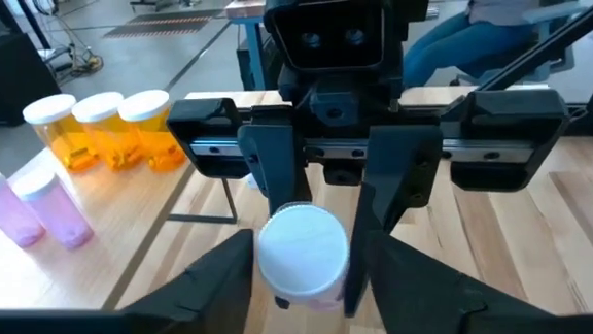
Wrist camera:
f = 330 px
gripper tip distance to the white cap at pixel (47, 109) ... 31.8 cm
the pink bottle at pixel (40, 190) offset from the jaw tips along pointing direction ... 11.5 cm
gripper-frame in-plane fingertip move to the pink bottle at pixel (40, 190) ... Left 17.9 cm; down 2.3 cm
